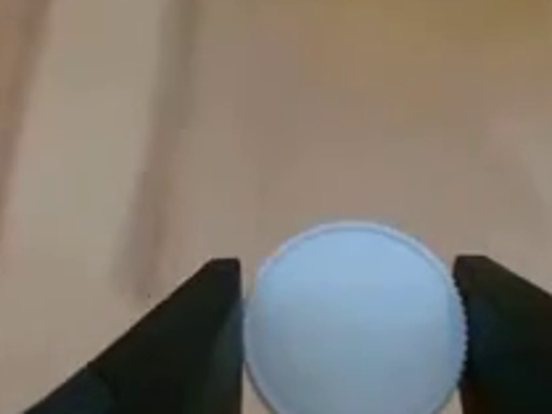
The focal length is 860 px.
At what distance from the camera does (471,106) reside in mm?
267

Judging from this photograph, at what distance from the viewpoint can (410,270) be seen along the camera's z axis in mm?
103

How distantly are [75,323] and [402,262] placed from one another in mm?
152

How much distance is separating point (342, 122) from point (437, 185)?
34 mm

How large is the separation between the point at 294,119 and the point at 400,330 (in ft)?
0.54

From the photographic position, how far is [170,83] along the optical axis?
0.26m

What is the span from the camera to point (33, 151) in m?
0.25

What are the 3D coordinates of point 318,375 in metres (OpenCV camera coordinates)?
(0.005, 0.019, 0.101)

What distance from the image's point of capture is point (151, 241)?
0.24 meters

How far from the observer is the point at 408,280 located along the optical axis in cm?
10.2

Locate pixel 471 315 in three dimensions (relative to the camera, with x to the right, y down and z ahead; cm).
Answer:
(2.2, 1.2, 9.6)

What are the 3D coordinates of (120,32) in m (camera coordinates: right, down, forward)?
(-0.050, -0.056, 0.267)

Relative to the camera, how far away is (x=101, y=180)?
250mm

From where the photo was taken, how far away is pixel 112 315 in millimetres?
237

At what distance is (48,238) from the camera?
0.797 feet

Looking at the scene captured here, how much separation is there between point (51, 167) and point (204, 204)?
0.05 m
